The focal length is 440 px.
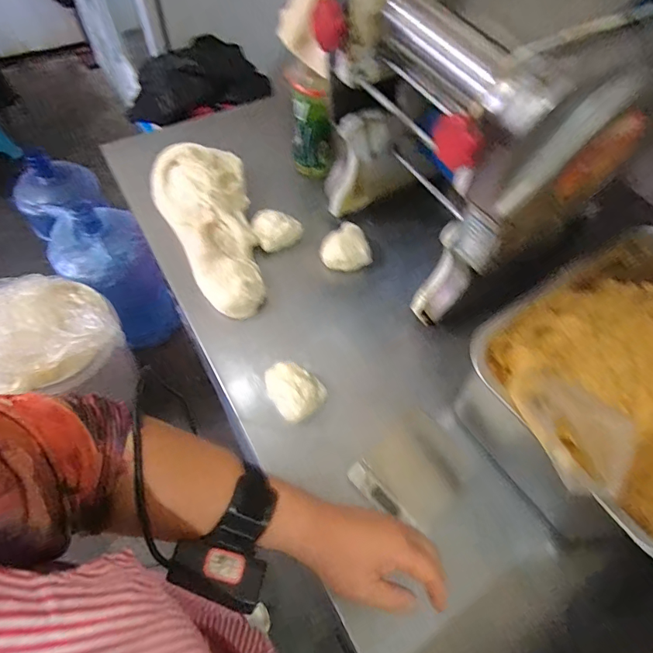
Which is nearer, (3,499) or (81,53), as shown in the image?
(3,499)

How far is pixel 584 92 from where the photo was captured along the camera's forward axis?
346mm

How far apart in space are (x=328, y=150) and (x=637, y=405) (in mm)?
576

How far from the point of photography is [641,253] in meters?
0.56

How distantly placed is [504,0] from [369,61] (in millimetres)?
172

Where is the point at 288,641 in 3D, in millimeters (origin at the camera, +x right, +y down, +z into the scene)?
(-92, 773, 1084)

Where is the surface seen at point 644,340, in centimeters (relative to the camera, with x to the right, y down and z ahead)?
(37.8, 1.7, 52.7)

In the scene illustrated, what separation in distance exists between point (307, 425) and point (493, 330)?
52.3cm

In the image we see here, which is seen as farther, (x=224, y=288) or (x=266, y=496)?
(x=224, y=288)

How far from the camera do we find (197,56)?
113.6 cm

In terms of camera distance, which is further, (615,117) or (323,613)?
(323,613)

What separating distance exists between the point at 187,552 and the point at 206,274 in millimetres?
405

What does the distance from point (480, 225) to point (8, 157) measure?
2.05 m

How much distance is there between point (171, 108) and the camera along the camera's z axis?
1.20m

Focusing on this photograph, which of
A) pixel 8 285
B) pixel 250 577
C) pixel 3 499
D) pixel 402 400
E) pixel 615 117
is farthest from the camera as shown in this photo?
pixel 8 285

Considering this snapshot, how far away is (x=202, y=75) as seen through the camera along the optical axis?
1.15 meters

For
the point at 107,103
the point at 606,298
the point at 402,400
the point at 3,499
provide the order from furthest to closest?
the point at 107,103
the point at 402,400
the point at 606,298
the point at 3,499

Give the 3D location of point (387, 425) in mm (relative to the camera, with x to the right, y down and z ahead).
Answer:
(118, 191, 854)

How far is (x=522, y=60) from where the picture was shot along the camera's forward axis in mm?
338

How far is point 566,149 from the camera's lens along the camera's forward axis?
0.37m

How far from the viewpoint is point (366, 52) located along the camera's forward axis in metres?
0.50

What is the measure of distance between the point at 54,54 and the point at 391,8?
2.47 m

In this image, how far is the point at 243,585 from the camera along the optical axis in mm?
324
